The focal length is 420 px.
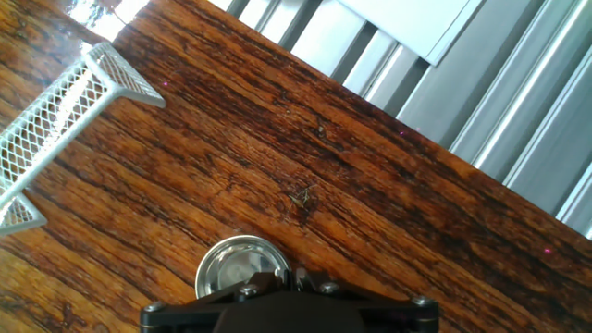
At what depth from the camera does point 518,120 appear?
26.9 centimetres

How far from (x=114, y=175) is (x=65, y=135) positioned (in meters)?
0.072

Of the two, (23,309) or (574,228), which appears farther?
(23,309)

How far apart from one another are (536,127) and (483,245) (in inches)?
3.26

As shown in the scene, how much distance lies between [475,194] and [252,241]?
14.7 centimetres

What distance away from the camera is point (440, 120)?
0.896 ft

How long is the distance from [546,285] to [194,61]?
0.271 m

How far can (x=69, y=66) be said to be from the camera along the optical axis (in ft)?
0.942

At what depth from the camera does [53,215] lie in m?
0.288

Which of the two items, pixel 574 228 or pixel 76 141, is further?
pixel 76 141

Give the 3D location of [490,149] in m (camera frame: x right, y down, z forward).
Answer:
(0.124, -0.009, 0.271)

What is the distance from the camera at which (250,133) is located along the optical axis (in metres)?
0.280

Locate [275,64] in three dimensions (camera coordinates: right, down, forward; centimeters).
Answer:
(-1.6, -6.6, 27.9)

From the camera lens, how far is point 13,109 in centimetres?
28.9

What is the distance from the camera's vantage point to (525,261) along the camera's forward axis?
0.268 metres

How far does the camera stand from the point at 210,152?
0.282 m

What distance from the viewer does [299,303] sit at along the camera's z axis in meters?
0.112

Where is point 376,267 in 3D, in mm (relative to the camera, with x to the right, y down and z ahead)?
(51, 69, 274)

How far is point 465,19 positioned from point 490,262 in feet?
0.514

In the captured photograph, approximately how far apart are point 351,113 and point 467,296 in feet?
0.459
